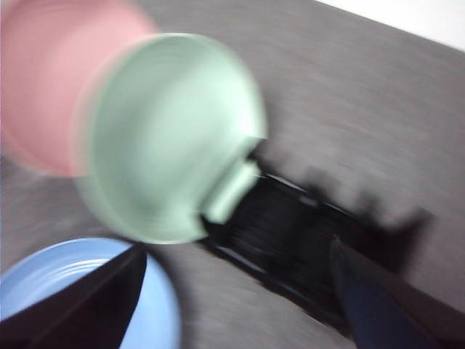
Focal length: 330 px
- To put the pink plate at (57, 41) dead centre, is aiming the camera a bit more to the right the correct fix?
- No
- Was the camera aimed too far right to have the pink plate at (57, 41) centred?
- Yes
